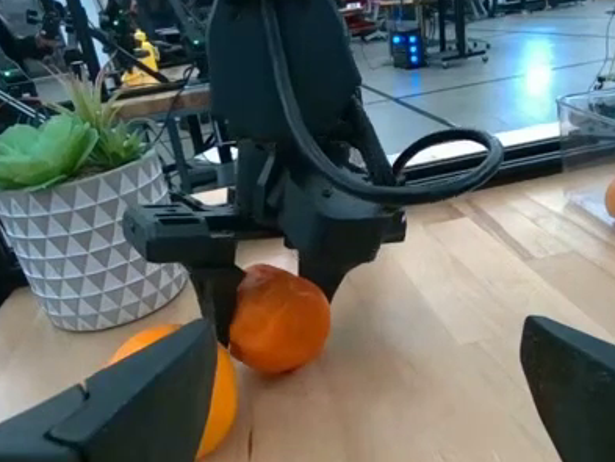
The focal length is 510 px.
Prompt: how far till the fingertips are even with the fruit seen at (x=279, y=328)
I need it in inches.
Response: 6.8

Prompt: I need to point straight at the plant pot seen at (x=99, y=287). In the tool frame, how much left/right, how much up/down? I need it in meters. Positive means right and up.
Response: (-0.191, -0.111)

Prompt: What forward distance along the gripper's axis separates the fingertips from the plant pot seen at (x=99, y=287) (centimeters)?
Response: 26.6

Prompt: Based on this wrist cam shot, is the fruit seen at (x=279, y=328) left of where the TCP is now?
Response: yes

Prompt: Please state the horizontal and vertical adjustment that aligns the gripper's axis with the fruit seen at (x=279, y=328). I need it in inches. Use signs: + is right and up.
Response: (-1.6, -3.7)

